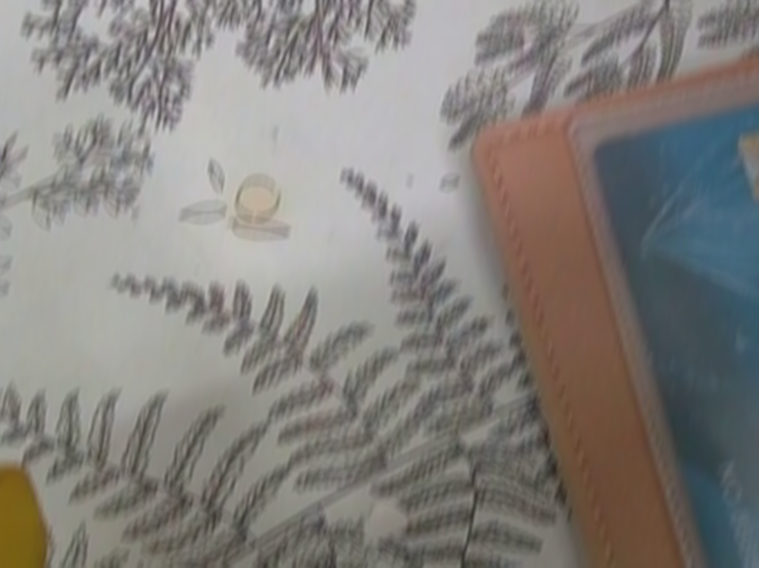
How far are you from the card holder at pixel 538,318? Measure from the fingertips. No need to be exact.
2 inches
